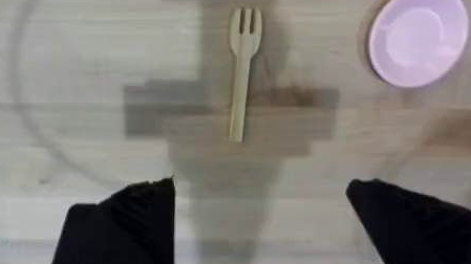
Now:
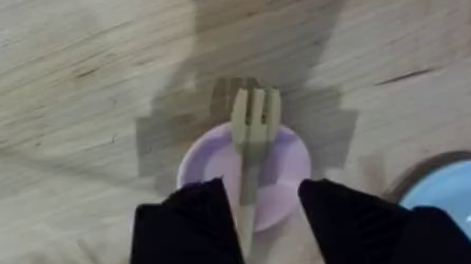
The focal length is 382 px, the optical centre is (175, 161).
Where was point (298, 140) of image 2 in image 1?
[465, 18]
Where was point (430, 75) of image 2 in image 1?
out of view
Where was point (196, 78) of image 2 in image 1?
out of view
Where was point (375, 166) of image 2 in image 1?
out of view
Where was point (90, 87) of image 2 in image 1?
out of view
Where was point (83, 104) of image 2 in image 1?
out of view
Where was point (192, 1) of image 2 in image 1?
out of view
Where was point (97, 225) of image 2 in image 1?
[293, 47]
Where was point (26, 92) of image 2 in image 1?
out of view
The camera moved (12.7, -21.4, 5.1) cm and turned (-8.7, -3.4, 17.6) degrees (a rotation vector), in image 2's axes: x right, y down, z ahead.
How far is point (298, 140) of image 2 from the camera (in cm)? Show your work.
Match in image 1: (465, 18)
Lens distortion: small
With the camera's turn undone = (465, 18) rotated by (8.7, 3.4, -17.6) degrees = (456, -161)
Shift in y = -161 - 140 = -301 px
Pixels from centre = -161 - 161 = -322 px
Depth = (focal length * move down - pixels from centre * move ahead) / shift = (382 * (-21.4) - (-322) * 5.1) / (-301) = (-8174.8 - (-1642.2)) / (-301) = -6532.6 / (-301) = 21.7 cm
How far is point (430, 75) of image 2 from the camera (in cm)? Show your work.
Match in image 1: out of view, so can't triangulate
Depth by eye ~ 21.4 cm
